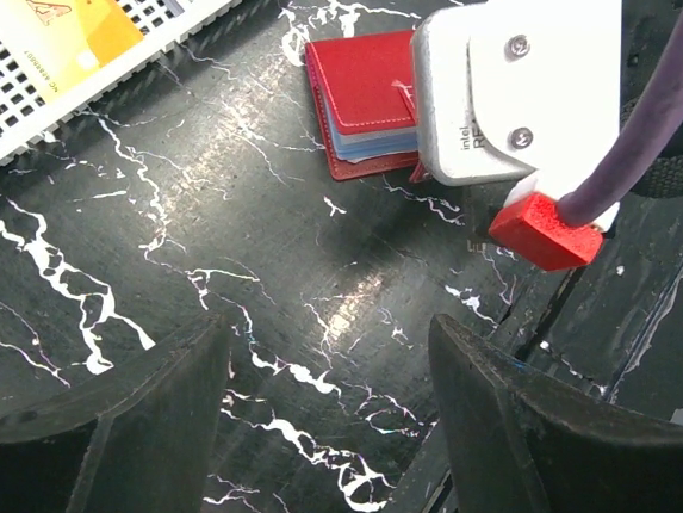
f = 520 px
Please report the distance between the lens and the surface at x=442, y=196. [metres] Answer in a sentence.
Measured from the camera, the surface at x=442, y=196 is 0.330m away.

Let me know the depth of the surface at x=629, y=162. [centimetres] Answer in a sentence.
The surface at x=629, y=162 appears at a camera distance of 9.9cm.

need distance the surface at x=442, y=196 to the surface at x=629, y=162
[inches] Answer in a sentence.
The vector from the surface at x=442, y=196 to the surface at x=629, y=162 has a length of 9.2in.

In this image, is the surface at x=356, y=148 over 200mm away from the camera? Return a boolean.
True

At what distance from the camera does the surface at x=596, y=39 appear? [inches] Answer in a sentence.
The z-distance from the camera to the surface at x=596, y=39 is 4.5in.

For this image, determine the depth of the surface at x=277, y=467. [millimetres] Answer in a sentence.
In this image, the depth of the surface at x=277, y=467 is roughly 303mm.

